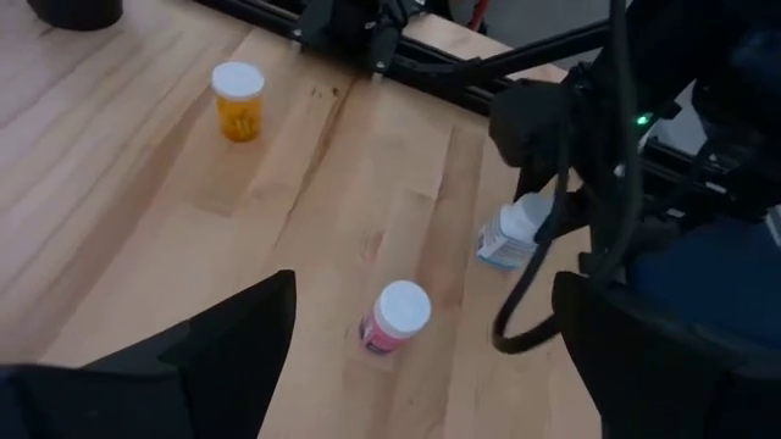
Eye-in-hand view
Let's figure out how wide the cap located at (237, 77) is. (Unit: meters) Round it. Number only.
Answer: 0.05
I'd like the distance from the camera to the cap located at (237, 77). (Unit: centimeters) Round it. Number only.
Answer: 36
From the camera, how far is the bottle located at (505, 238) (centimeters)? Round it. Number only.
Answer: 37
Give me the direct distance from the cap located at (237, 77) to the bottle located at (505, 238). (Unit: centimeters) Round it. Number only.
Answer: 29
